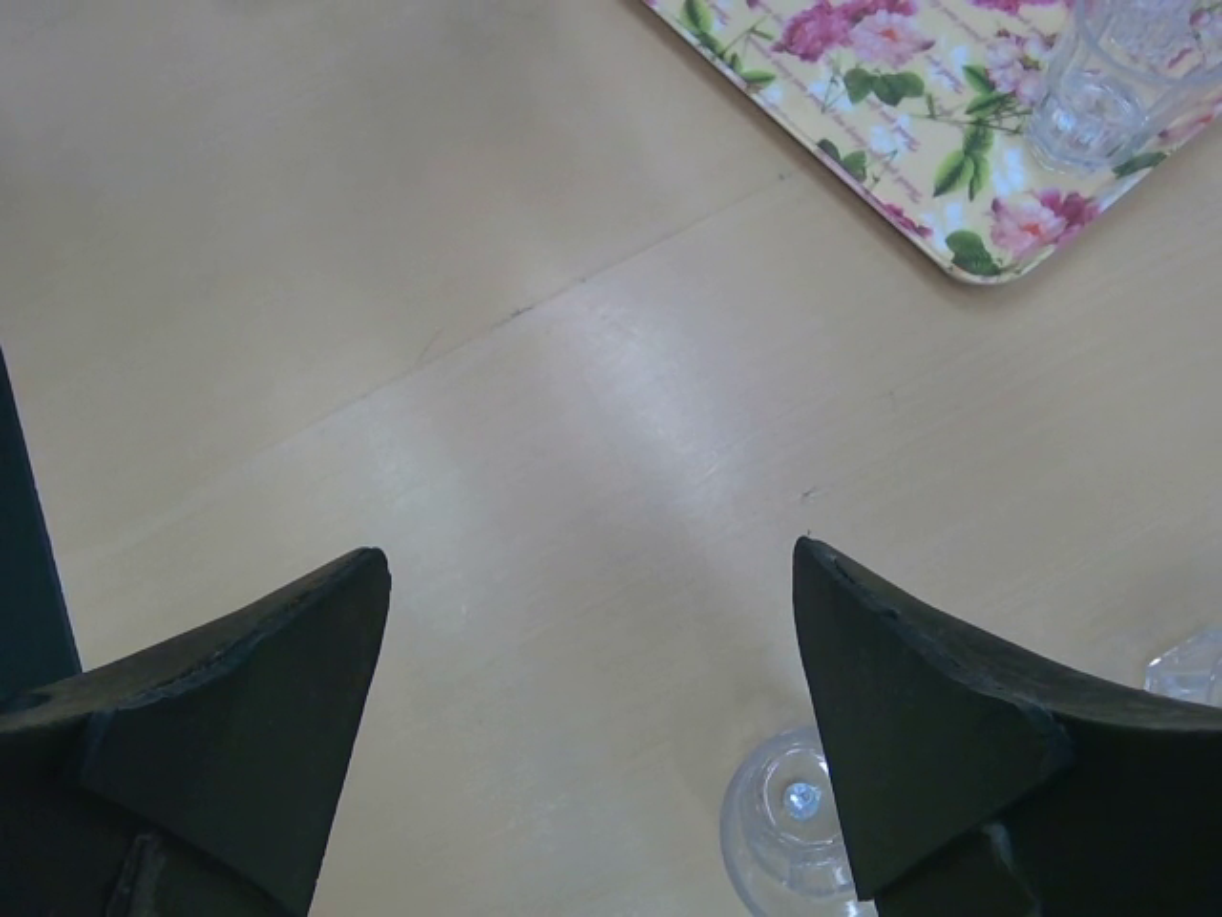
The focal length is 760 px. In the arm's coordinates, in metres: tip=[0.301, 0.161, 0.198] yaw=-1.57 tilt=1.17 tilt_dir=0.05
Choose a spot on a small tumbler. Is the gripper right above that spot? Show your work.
Small tumbler: at (1135, 67)
Spot straight below the gripper: (656, 629)
Gap right in the image: about 0.220 m
Gap up in the image: about 0.236 m
Image right, in the arm's axes = (cos(yaw), sin(yaw)) = (cos(-1.57), sin(-1.57)) = (0.001, -1.000)
Image up, in the arm's axes = (-sin(yaw), cos(yaw)) = (1.000, 0.001)
Move = gap right * image right + gap up * image up = 0.220 * (0.001, -1.000) + 0.236 * (1.000, 0.001) = (0.236, -0.220) m
Target = tip + move = (0.301, 0.161) + (0.236, -0.220) = (0.537, -0.059) m
Distance to move = sqrt(0.236^2 + (-0.220)^2) = 0.323 m
Lined up (within 0.02 m)? 0.323 >= 0.02, so no
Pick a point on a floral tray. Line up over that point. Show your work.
Floral tray: at (909, 94)
Spot straight below the gripper: (656, 629)
Gap right in the image: about 0.126 m
Gap up in the image: about 0.241 m
Image right, in the arm's axes = (cos(yaw), sin(yaw)) = (cos(-1.57), sin(-1.57)) = (0.001, -1.000)
Image up, in the arm's axes = (-sin(yaw), cos(yaw)) = (1.000, 0.001)
Move = gap right * image right + gap up * image up = 0.126 * (0.001, -1.000) + 0.241 * (1.000, 0.001) = (0.241, -0.126) m
Target = tip + move = (0.301, 0.161) + (0.241, -0.126) = (0.542, 0.035) m
Distance to move = sqrt(0.241^2 + (-0.126)^2) = 0.272 m
Lined up before the move (within 0.02 m)? 0.272 >= 0.02, so no
